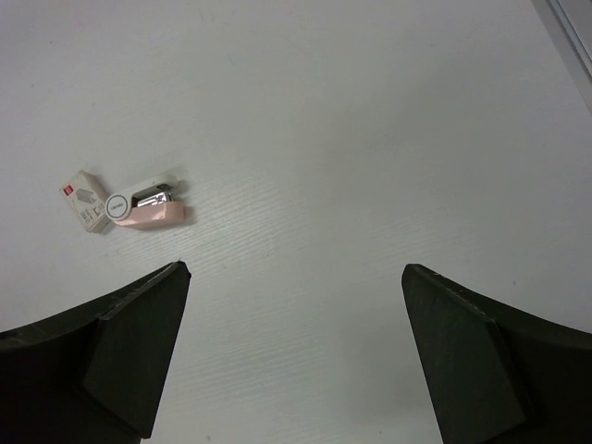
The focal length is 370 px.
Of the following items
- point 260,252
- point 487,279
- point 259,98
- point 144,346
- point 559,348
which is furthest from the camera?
point 259,98

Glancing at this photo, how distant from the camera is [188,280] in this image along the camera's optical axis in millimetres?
155

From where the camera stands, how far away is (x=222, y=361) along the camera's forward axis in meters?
0.303

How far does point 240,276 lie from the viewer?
1.021 ft

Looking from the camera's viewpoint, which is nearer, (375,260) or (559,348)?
(559,348)

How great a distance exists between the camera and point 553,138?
0.277 meters

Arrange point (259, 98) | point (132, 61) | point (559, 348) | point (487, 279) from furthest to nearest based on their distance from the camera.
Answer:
point (132, 61) → point (259, 98) → point (487, 279) → point (559, 348)

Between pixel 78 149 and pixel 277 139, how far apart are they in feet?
0.687

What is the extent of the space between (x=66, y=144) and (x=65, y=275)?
0.437 ft

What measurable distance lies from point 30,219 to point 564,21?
51.5 cm

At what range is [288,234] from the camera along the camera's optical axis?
0.309m

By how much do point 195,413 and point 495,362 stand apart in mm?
285

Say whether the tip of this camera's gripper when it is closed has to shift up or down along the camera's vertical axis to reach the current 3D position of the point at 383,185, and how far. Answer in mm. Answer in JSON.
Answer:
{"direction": "up", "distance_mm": 49}

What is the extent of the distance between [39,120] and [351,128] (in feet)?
1.076

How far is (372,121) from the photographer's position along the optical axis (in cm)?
30.9

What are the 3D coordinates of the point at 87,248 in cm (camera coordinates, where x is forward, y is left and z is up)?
(34.6, 19.7, -2.7)

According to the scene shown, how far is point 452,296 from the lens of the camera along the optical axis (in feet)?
0.337

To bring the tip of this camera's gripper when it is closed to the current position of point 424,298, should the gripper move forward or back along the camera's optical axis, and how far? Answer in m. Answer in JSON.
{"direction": "back", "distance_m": 0.025}

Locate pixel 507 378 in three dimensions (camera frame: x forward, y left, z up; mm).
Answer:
(75, -45, -33)

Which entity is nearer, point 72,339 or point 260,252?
point 72,339

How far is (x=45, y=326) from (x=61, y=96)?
386 millimetres

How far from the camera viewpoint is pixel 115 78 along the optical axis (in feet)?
1.217

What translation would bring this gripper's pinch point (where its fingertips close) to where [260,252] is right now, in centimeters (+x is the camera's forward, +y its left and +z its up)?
(16.2, 2.8, -0.6)

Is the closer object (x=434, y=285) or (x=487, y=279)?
(x=434, y=285)

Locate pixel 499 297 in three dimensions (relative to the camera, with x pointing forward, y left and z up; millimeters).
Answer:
(267, -153, -57)

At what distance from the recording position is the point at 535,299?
0.262 metres

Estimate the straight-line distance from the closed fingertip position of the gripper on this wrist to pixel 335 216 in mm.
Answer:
159
